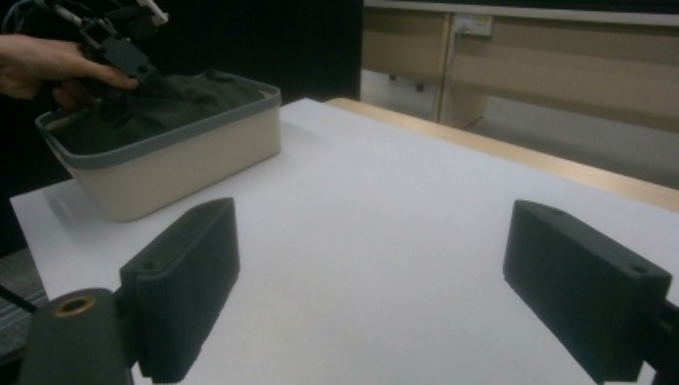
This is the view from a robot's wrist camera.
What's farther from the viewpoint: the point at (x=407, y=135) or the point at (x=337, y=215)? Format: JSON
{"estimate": "point at (x=407, y=135)"}
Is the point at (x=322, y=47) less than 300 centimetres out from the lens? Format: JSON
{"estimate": true}
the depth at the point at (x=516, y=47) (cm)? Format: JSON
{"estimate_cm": 150.8}
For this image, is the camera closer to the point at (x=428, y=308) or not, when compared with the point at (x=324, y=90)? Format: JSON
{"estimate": true}
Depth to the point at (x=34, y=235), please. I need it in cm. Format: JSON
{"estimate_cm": 37.5}
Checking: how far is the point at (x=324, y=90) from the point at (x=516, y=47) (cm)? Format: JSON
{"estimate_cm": 87.1}
